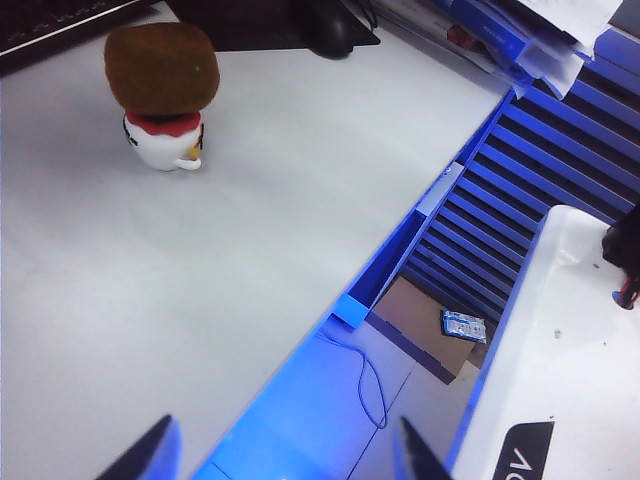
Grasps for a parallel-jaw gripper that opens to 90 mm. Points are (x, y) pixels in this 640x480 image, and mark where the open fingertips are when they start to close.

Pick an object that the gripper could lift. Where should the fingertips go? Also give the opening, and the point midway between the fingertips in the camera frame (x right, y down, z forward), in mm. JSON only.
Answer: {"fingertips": [[89, 63], [234, 88]], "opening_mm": 90, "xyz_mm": [-108, -108, 300]}

